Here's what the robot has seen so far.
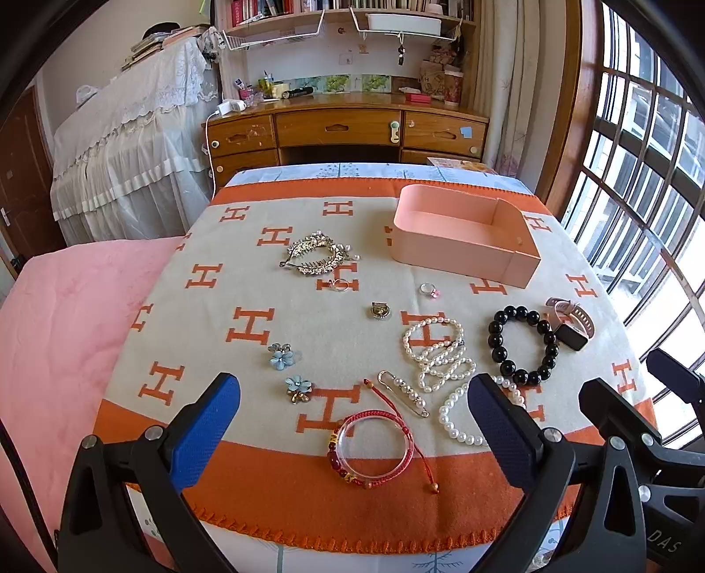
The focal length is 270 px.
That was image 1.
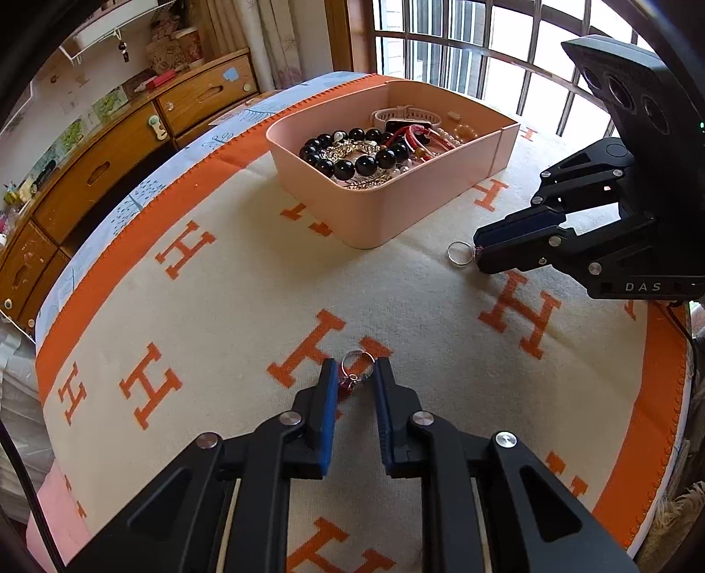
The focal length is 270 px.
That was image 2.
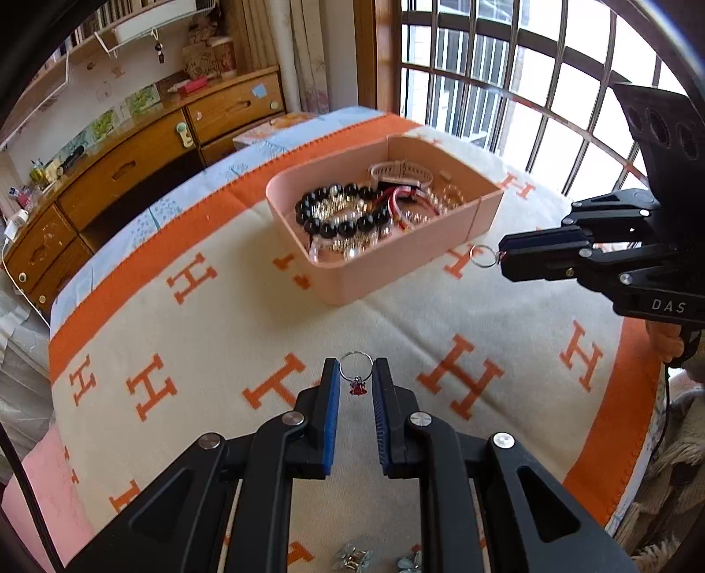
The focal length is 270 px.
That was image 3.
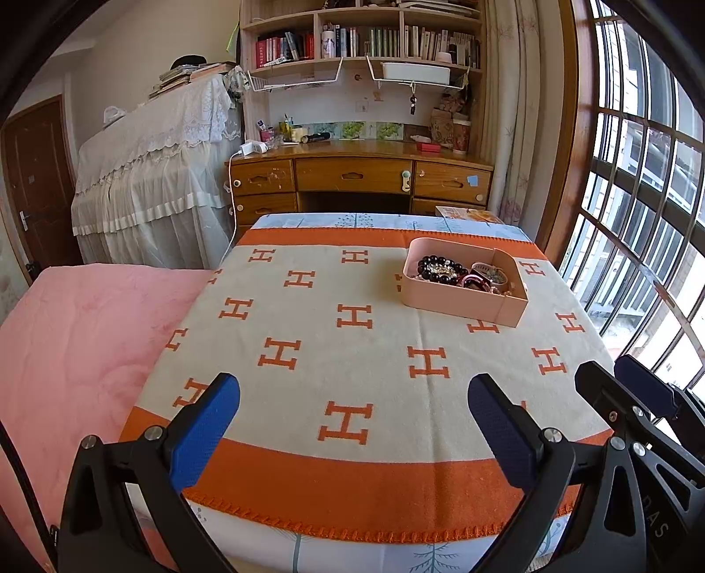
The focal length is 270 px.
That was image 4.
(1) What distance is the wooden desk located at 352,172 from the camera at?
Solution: 102.7 cm.
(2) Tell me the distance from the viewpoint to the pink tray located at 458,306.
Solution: 34.2 cm.
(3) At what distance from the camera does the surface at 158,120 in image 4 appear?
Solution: 94.8 cm.
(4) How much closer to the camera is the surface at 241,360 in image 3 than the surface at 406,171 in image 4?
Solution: 81.3 cm.
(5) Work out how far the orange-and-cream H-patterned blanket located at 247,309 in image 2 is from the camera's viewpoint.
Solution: 15.0 cm.
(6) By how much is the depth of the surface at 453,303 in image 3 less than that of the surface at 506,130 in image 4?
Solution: 58.6 cm.
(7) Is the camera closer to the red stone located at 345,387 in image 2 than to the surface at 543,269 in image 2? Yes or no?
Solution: Yes.
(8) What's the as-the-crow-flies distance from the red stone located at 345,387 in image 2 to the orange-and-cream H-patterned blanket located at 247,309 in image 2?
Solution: 7.3 cm.
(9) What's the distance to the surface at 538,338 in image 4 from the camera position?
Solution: 31.0 cm.
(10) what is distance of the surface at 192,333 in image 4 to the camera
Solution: 33.4 cm.
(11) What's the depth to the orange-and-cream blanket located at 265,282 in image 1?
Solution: 29.8 cm.
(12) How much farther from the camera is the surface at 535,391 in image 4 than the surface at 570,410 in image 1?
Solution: 7.0 cm.
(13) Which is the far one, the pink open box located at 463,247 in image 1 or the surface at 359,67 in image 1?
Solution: The surface at 359,67 in image 1.
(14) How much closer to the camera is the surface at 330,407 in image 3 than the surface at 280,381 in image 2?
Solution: 4.2 cm.
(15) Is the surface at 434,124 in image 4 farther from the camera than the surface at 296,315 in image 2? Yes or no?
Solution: Yes.
